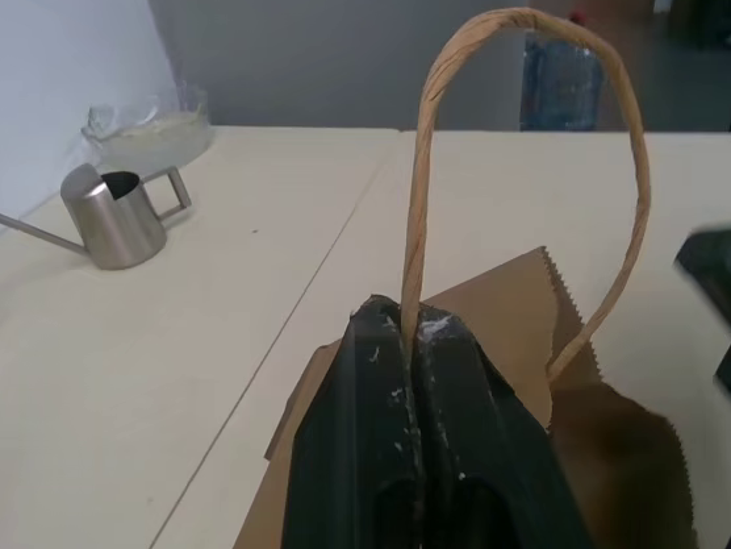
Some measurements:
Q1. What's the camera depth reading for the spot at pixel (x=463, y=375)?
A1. Roughly 6.9 cm from the viewpoint.

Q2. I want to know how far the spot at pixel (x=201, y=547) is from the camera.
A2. Its depth is about 27.6 cm.

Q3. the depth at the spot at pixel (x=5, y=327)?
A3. It's roughly 45.5 cm from the lens.

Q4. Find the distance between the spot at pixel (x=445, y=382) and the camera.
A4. It's roughly 6.8 cm from the lens.

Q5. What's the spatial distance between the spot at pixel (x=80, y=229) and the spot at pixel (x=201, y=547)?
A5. Just about 34.7 cm.

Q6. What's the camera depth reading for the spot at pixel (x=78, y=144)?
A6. Close to 70.1 cm.

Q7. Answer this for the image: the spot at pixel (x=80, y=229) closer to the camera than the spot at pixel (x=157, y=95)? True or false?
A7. True

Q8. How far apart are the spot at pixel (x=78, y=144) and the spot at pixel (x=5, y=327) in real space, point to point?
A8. Roughly 34.3 cm in a straight line.

